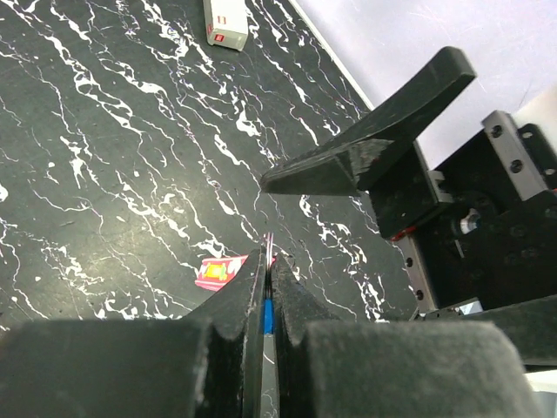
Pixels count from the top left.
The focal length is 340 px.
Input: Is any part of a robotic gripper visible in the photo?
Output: Yes, black gripper parts are visible in the photo.
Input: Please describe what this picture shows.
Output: The picture shows black gripper parts above a dark, marble-patterned surface, with a small pale box near the top edge and a red and yellow item partly hidden behind the gripper.
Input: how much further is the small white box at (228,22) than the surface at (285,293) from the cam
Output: The additional distance from the camera to the small white box at (228,22), beyond the surface at (285,293), is 0.394 m.
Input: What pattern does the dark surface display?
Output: The dark surface displays a marble-like pattern of irregular white veins.
